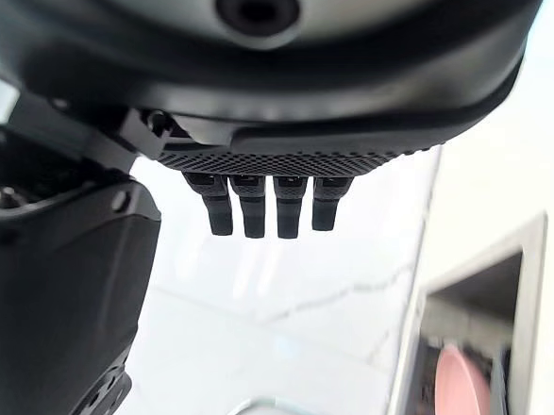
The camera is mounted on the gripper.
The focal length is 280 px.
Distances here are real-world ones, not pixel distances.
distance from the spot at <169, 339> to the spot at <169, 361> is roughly 1.7 inches
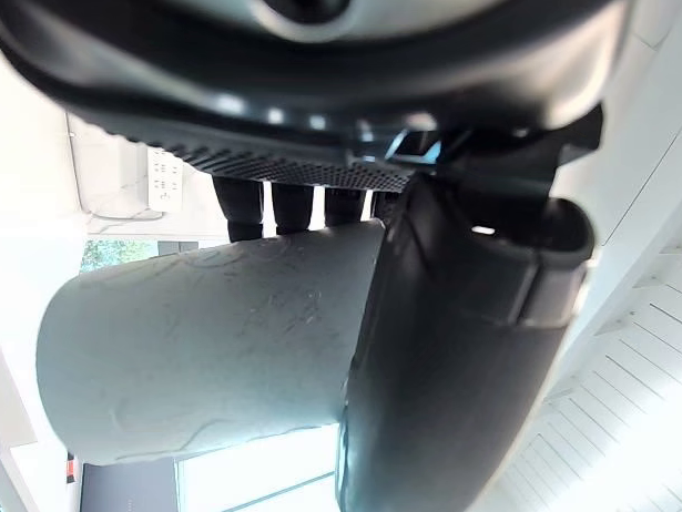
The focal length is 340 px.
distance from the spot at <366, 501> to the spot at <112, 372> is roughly 2.9 inches
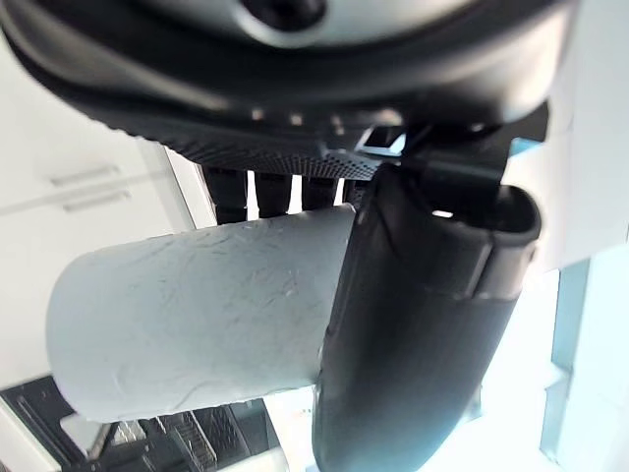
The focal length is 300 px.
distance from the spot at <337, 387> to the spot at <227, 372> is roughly 1.4 inches
